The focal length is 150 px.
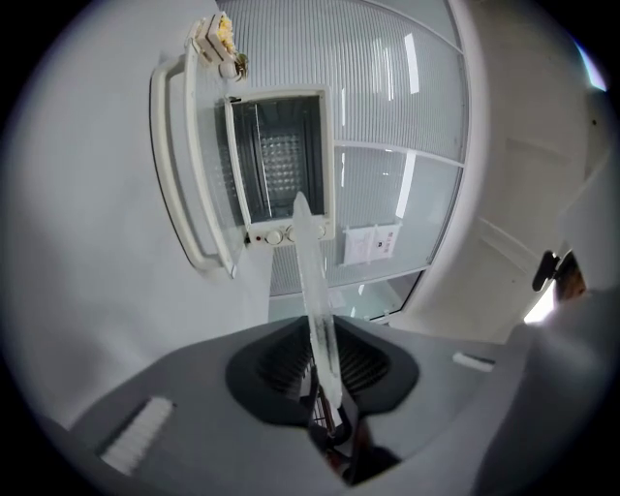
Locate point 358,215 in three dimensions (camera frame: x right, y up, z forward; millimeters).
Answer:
(311, 204, 934)

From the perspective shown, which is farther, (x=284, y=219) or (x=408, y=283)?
(x=408, y=283)

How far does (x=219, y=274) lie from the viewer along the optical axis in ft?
0.812

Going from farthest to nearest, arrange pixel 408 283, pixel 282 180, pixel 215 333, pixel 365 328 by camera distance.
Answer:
1. pixel 408 283
2. pixel 282 180
3. pixel 215 333
4. pixel 365 328

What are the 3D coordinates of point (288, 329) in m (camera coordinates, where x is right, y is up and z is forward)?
(-0.015, -0.054, 0.085)

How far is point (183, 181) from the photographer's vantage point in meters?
0.140

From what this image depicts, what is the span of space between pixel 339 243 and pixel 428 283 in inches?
61.51

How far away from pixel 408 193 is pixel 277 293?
1.286 m

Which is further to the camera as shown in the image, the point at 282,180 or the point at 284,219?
the point at 282,180

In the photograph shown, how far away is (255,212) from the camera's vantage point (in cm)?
45.2

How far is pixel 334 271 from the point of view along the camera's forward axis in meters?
1.164

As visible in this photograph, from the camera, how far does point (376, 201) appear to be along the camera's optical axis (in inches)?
35.48

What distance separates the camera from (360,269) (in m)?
1.203

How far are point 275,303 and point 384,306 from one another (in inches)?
58.45

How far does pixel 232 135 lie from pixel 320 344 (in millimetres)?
426

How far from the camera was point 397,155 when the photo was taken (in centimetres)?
74.9

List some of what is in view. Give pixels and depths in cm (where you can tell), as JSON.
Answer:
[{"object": "pale grid", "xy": [282, 160], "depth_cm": 52.3}, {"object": "baking tray", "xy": [313, 282]}]

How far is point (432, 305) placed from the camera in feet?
6.728
